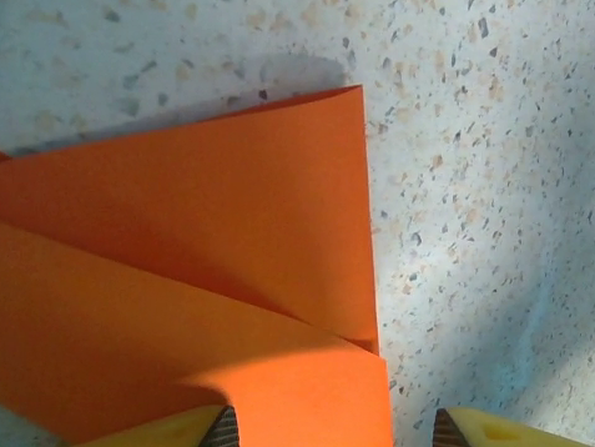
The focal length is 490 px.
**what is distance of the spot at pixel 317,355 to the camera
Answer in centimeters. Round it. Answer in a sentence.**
The depth at the spot at pixel 317,355 is 10 cm.

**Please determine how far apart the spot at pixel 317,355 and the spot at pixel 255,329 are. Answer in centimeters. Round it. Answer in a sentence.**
The distance from the spot at pixel 317,355 to the spot at pixel 255,329 is 2 cm.

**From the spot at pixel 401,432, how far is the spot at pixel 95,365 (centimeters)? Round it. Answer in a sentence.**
The 3D distance between the spot at pixel 401,432 and the spot at pixel 95,365 comes to 10 cm.

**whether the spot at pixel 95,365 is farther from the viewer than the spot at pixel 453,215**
nope

